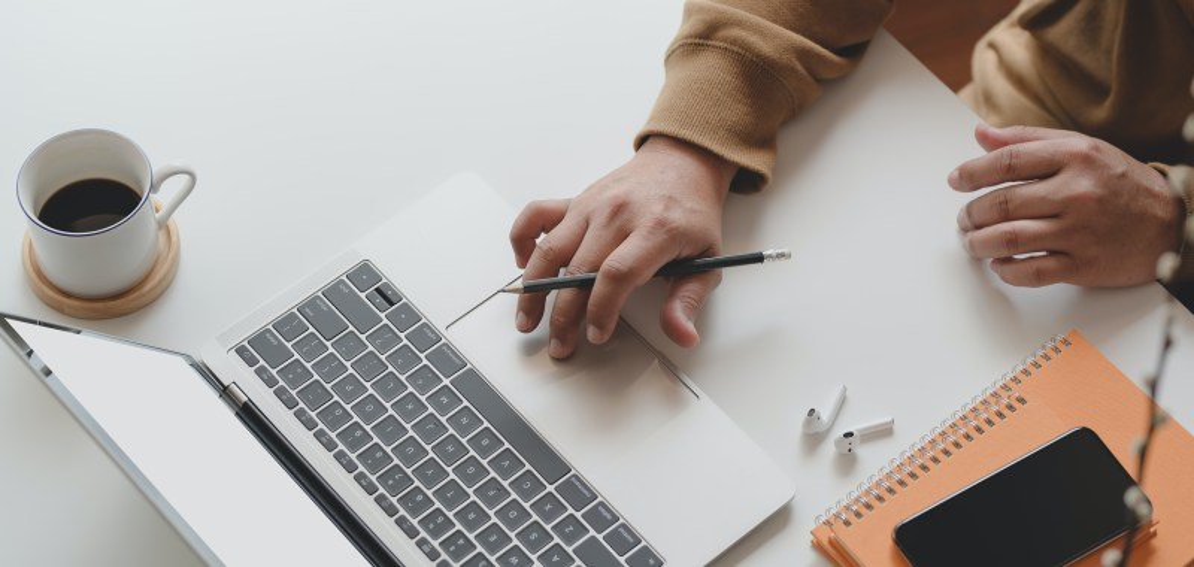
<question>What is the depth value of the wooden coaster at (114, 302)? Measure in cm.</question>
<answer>roughly 116.0 cm</answer>
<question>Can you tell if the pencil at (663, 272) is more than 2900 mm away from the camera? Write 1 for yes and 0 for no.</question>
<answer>0</answer>
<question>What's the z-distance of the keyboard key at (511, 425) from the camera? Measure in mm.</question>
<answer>roughly 1135 mm</answer>
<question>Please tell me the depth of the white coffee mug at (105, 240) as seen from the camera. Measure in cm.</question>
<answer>roughly 111.3 cm</answer>
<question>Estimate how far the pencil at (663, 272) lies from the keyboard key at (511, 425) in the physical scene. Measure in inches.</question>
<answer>roughly 5.7 in</answer>
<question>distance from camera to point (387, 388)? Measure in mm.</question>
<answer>roughly 1142 mm</answer>
